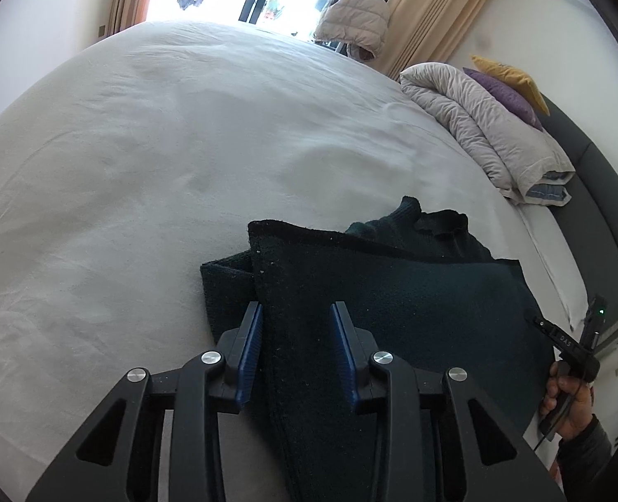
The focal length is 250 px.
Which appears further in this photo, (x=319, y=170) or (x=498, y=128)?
(x=498, y=128)

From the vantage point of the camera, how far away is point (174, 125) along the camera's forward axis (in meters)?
0.205

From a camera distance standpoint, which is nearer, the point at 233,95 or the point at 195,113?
the point at 195,113

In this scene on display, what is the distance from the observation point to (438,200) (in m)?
0.380

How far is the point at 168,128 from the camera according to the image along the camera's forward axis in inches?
7.86

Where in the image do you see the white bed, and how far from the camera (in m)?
(138, 184), 0.154 m

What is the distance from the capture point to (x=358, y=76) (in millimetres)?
781

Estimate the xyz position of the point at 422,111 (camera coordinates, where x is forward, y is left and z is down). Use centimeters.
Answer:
(90.8, -50.1, -59.9)

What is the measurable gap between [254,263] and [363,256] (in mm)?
96

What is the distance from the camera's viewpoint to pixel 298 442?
0.348 feet

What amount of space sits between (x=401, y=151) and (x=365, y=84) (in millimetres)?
481

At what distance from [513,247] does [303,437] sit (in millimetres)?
678

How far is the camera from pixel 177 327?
120 mm

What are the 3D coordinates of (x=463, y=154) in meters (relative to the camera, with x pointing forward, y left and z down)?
(0.781, -0.586, -0.356)

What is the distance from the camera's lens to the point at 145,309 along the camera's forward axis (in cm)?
11.6

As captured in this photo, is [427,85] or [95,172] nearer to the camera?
[95,172]

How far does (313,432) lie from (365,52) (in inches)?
89.67

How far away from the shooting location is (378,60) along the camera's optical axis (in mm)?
1674
